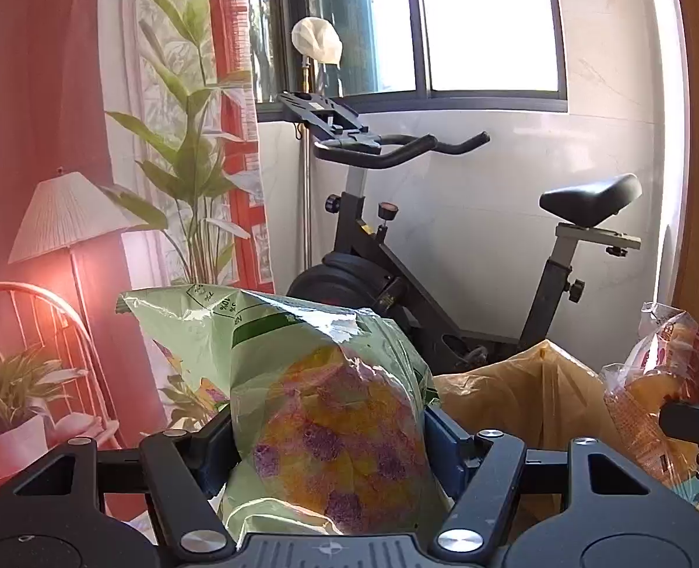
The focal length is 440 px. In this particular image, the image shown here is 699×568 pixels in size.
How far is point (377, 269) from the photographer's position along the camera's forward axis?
1189 millimetres

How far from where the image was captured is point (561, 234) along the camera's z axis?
0.869 meters

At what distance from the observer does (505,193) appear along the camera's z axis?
1182 mm

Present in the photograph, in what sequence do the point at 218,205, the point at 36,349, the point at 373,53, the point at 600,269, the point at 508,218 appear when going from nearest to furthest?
the point at 36,349 → the point at 218,205 → the point at 600,269 → the point at 508,218 → the point at 373,53

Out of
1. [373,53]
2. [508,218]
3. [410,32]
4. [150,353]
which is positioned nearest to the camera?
[150,353]

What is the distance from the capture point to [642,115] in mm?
869

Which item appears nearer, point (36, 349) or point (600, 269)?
point (36, 349)

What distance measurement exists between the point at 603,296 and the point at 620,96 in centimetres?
55.1

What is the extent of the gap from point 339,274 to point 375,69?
0.810 m

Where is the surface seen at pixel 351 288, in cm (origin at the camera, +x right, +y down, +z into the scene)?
(0.5, 1.4, 123.2)

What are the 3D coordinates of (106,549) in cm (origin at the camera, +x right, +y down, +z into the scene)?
(-3.7, 4.0, 5.0)

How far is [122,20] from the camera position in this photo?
23.76 inches

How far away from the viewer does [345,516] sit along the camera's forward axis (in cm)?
10.0

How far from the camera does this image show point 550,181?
1089 mm

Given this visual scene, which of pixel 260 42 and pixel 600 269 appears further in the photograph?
pixel 260 42

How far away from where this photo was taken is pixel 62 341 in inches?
24.36

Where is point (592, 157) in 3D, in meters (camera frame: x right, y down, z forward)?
(0.644, -0.341, 0.996)

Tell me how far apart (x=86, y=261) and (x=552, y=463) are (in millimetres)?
750

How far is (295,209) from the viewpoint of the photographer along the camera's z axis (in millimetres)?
1539

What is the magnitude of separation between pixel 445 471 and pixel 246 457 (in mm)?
53

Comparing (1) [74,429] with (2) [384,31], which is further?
(2) [384,31]

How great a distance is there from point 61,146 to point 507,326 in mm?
1254

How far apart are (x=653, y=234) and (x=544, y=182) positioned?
33.8 cm
